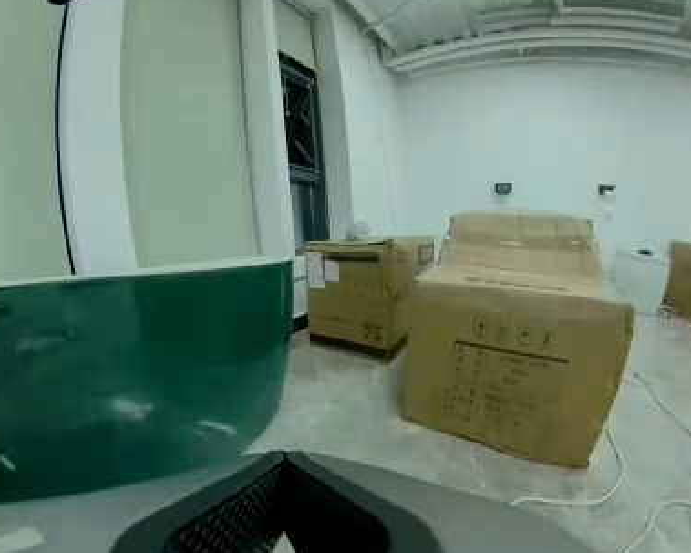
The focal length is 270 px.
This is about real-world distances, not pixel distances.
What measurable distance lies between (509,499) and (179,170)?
164.8cm

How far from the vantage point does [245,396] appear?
59.6 cm

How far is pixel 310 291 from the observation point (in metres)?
1.357

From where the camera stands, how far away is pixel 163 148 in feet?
3.366

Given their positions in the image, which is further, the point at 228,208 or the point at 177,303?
the point at 228,208

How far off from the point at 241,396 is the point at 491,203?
3.006 meters

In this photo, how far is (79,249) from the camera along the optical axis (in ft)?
2.116

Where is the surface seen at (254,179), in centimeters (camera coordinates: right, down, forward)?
(-49.5, -55.8, 148.0)

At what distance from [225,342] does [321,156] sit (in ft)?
6.513

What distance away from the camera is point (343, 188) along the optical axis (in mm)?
2122

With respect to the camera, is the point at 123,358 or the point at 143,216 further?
the point at 143,216

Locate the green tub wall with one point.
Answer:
[61,362]

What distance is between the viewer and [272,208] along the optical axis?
1.469 metres

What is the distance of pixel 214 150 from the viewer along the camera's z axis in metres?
1.265

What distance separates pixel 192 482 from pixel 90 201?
104.6cm

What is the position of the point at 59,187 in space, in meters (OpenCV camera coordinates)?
(-1.003, -0.379, 0.667)

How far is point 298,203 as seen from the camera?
211.6cm

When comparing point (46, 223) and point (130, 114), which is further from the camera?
point (130, 114)
